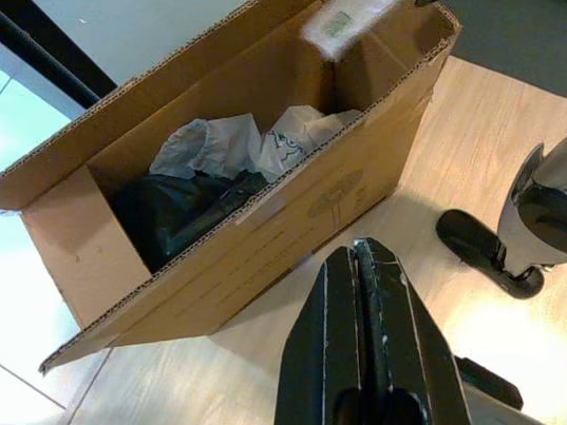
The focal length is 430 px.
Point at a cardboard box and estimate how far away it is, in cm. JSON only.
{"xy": [252, 65], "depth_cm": 49.0}
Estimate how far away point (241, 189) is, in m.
0.54
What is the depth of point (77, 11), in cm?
40.8
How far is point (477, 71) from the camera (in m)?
0.82
